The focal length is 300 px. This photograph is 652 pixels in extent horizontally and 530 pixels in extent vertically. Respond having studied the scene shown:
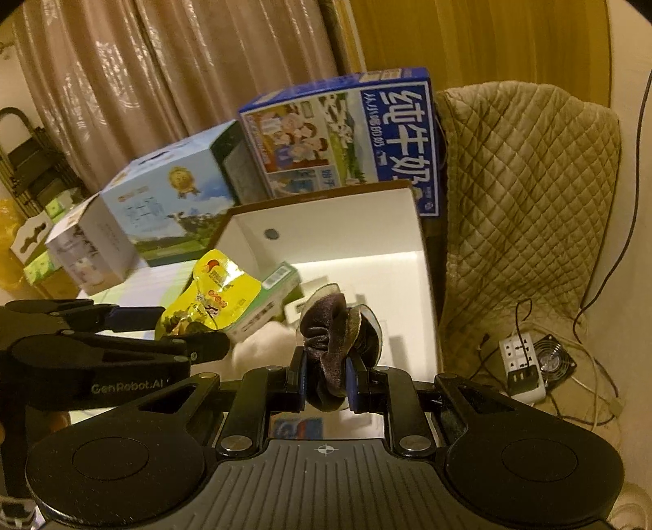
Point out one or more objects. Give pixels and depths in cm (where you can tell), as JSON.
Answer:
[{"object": "dark velvet scrunchie", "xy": [332, 326], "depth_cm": 13.2}, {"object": "green carton", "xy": [267, 301]}]

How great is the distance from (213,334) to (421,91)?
1.172 ft

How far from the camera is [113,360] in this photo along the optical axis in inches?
4.45

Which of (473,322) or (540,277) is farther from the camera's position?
(473,322)

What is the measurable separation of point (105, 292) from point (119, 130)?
121.4 cm

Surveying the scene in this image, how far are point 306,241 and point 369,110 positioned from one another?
202mm

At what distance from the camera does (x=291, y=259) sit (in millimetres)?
455

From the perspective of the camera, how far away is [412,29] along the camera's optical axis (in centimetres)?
32.9

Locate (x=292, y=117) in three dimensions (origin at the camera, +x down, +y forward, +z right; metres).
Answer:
(-0.235, 0.386, -0.047)

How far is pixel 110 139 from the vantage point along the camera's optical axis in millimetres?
1231

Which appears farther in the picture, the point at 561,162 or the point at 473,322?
the point at 473,322

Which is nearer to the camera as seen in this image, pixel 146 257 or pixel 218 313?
pixel 218 313

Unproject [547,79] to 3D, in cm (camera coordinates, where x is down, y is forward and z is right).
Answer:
(-35.5, 33.2, 38.7)

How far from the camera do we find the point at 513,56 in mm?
323

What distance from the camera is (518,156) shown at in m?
0.396

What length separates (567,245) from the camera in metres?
0.484

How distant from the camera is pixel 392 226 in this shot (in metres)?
0.387

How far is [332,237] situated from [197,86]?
1.240 m
